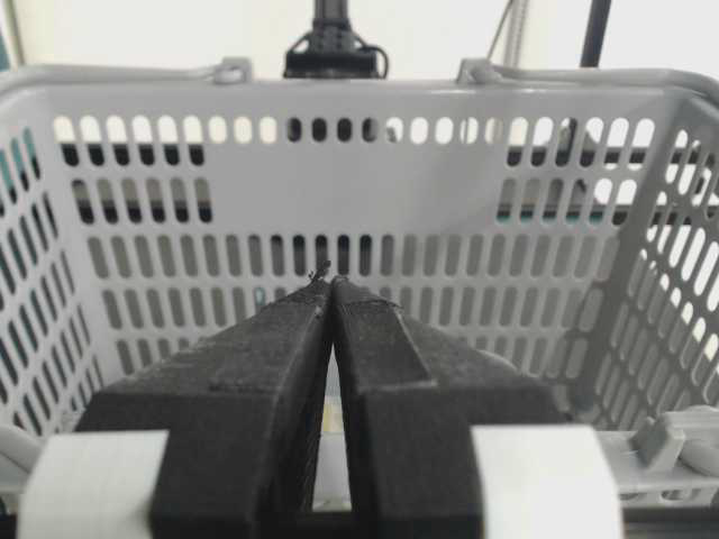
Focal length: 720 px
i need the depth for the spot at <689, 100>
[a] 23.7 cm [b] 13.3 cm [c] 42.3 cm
c

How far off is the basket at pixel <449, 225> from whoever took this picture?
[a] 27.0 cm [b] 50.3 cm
b

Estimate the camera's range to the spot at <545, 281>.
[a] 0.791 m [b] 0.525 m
b

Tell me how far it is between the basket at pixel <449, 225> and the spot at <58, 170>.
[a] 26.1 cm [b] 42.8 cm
a

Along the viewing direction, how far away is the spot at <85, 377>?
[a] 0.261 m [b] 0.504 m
b

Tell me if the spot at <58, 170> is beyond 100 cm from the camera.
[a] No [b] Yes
a

